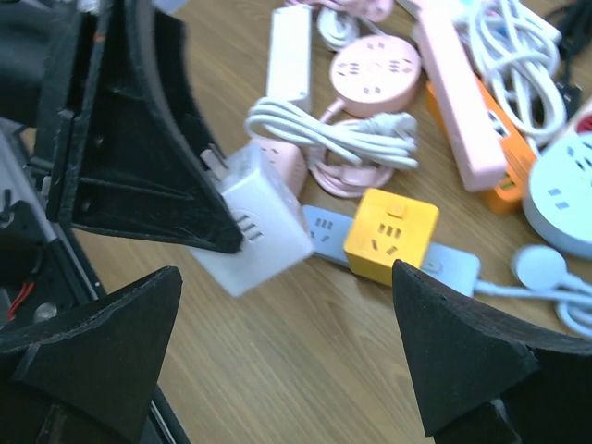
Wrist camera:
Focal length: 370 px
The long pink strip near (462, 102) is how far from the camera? Depth: 32.1 centimetres.
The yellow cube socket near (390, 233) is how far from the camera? Depth: 27.9 centimetres.
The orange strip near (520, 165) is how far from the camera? Depth: 33.2 centimetres.
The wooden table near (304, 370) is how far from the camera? Depth: 33.9 centimetres.
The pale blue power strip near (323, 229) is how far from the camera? Depth: 35.7 centimetres.
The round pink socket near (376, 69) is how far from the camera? Depth: 41.0 centimetres.
